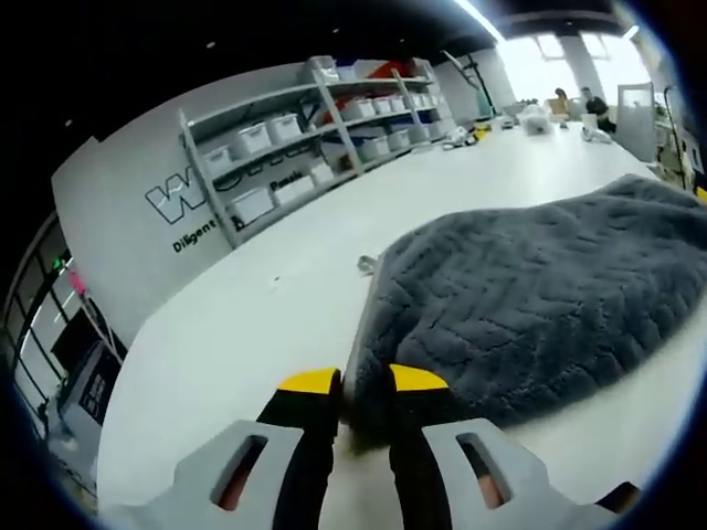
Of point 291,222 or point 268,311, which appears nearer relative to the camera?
point 268,311

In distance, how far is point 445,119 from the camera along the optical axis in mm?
4094

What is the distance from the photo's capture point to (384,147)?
3275mm

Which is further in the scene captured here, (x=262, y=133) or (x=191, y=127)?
(x=262, y=133)

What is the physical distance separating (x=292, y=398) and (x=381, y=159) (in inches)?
139.53

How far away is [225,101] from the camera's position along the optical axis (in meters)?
2.11

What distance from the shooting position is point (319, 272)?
33.5cm

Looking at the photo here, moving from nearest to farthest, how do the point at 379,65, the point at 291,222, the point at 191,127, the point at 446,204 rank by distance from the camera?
the point at 446,204
the point at 291,222
the point at 191,127
the point at 379,65

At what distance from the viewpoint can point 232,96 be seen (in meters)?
2.15

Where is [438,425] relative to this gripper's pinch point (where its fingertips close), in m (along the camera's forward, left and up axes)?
(-0.063, -0.029, -0.003)

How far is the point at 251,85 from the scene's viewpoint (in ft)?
7.48

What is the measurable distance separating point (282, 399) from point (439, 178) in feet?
1.98

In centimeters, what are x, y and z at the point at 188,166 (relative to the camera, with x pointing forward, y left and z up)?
(190.6, 187.2, 108.6)

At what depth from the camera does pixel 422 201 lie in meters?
0.43

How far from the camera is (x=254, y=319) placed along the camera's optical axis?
0.29 metres

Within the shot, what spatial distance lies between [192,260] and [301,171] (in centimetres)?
176.2

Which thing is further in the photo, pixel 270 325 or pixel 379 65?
pixel 379 65

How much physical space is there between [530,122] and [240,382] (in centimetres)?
129.7

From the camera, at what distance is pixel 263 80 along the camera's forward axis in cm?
237.9

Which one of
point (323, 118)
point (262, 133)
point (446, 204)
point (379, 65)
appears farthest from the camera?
point (379, 65)

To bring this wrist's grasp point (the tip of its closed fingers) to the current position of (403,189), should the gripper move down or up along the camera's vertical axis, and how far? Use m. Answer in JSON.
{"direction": "up", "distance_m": 0.248}

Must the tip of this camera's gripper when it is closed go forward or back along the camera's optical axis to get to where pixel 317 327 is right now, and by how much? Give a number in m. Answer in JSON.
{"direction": "forward", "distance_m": 0.098}

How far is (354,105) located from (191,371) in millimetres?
3602

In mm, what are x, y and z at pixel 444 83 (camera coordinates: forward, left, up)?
(4327, -2200, 4620)

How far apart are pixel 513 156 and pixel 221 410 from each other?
81.6cm

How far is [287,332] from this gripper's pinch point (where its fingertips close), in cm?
13.3

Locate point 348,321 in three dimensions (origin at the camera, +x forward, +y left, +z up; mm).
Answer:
(212, 9, -53)
